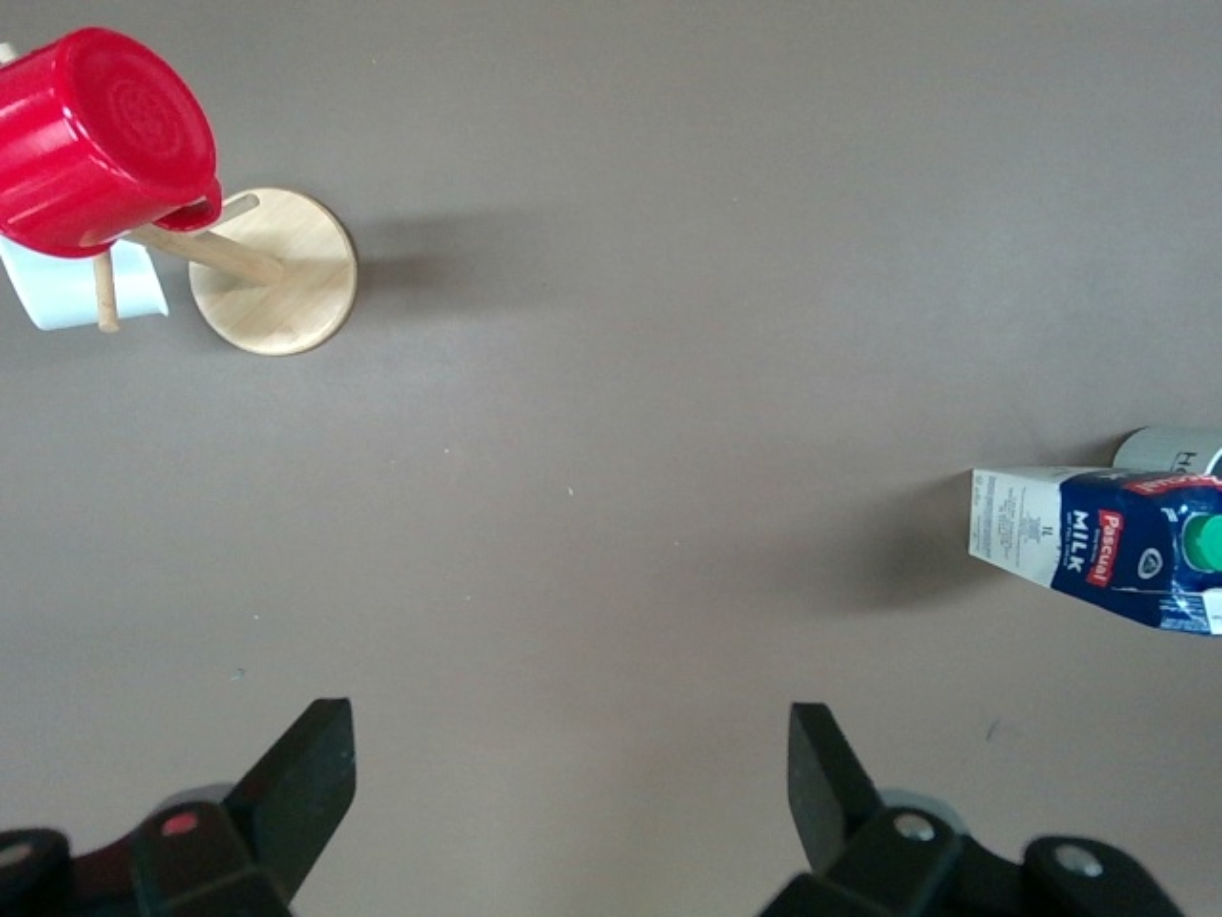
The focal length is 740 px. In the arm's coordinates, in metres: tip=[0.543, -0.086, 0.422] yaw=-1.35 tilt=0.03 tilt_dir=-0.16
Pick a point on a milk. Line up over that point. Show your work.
Milk: pixel (1098, 545)
Where the gripper would land: (599, 511)
Error right in the image ≈ 0.309 m
Error up in the image ≈ -0.009 m
Image right, in the arm's axes = (cos(yaw), sin(yaw)) = (cos(-1.35), sin(-1.35)) = (0.219, -0.976)
Image up, in the arm's axes = (-sin(yaw), cos(yaw)) = (0.976, 0.219)
Move = error right * image right + error up * image up = 0.309 * (0.219, -0.976) + (-0.009) * (0.976, 0.219) = (0.059, -0.304) m
New position = tip + move = (0.543, -0.086) + (0.059, -0.304) = (0.602, -0.390) m
Length of the move = sqrt(0.059^2 + (-0.304)^2) = 0.310 m
Already lined up (within 0.02 m)? 0.310 >= 0.02, so no
